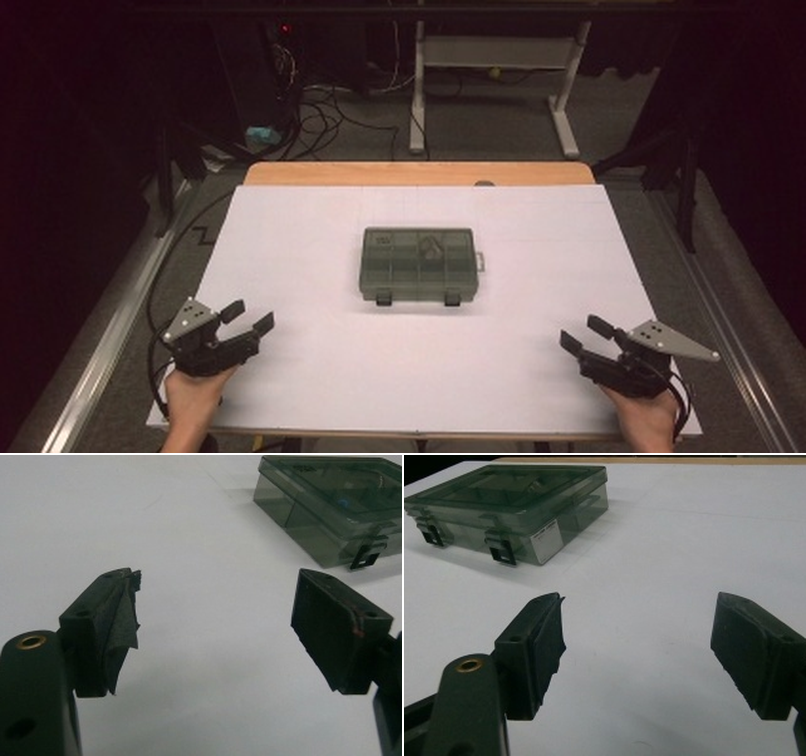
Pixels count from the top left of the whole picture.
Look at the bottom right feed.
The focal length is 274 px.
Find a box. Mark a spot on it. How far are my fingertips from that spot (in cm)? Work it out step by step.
Where the fingertips would meet: pixel (637, 621), depth ≈ 11.2 cm
Box: pixel (510, 508), depth ≈ 22.7 cm
Ahead = object depth − fingertip depth = 22.7 − 11.2 = 11.5 cm
Right of the fingertips ≈ -9.7 cm
Down from the fingertips ≈ -8.8 cm
Distance = √(ahead² + right² + down²) = √(11.5² + (-9.7)² + (-8.8)²) = 17.4 cm
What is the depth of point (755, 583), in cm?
19.7
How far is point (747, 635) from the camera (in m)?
0.081
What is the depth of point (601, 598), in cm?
20.8
